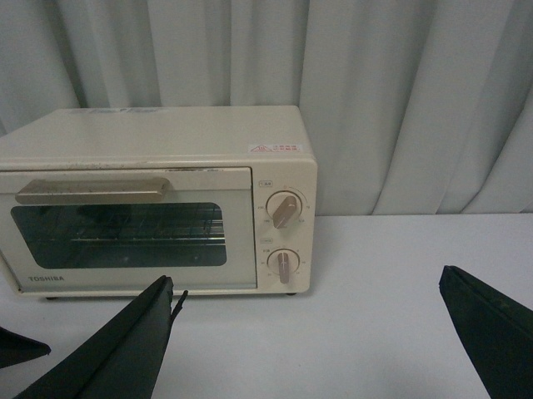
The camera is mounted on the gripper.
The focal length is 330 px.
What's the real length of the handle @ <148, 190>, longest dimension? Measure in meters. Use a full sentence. Based on the photo, the length of the handle @ <148, 190> is estimated at 0.13 metres.
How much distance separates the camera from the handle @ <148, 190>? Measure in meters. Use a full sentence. Looking through the camera, the handle @ <148, 190> is about 0.29 metres away.
